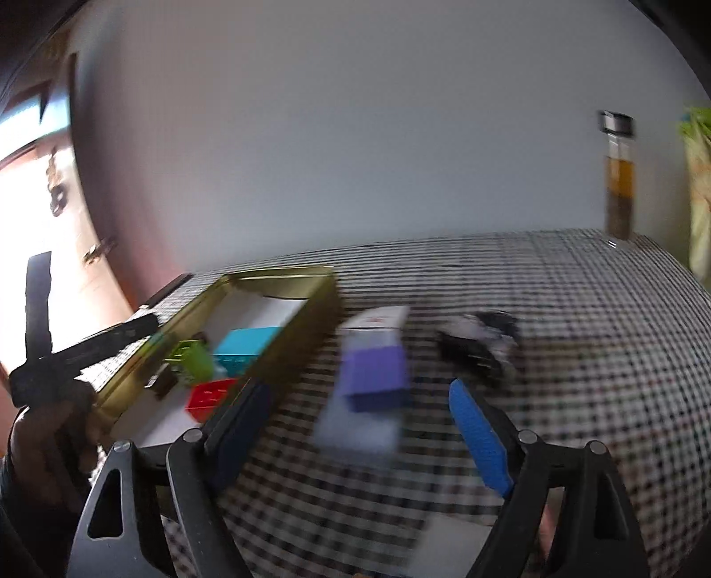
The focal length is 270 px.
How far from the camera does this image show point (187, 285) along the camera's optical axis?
574 mm

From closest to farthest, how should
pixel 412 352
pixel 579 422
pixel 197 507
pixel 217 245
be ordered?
pixel 197 507 → pixel 579 422 → pixel 412 352 → pixel 217 245

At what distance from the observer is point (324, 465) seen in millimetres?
155

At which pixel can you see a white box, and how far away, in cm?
(378, 320), 20.0 cm

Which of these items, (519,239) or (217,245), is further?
(217,245)

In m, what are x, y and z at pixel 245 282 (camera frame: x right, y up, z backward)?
(-0.162, 0.032, -0.366)

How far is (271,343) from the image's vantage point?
0.657ft

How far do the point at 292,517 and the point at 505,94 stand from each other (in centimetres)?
53.7

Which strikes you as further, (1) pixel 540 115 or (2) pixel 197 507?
(1) pixel 540 115

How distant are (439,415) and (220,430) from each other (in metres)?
0.14

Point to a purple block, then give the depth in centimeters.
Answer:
[376, 371], 15.7 centimeters

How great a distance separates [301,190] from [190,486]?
1.636ft

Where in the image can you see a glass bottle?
(618, 178)

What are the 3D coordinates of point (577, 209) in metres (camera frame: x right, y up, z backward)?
(0.369, 0.163, -0.330)

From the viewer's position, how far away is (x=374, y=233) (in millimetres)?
479

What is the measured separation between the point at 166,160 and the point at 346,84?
504 millimetres

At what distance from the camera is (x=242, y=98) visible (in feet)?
1.25

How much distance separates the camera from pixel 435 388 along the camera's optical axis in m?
0.19

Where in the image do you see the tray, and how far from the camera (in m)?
[307,329], 0.241 m

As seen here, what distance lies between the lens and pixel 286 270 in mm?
325

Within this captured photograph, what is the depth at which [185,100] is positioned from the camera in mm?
395
